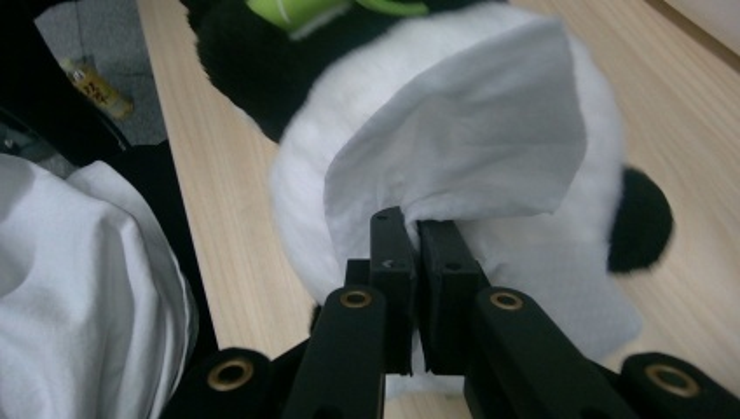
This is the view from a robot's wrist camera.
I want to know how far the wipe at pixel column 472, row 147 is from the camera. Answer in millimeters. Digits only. 91
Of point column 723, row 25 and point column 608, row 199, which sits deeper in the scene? point column 723, row 25
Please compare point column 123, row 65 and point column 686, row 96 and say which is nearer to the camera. point column 686, row 96
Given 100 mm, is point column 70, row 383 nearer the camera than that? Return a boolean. False
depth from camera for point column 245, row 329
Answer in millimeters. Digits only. 199
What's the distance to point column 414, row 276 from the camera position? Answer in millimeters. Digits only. 75
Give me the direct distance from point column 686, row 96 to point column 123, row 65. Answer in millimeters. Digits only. 1477
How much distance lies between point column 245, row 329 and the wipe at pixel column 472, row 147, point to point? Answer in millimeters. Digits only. 160
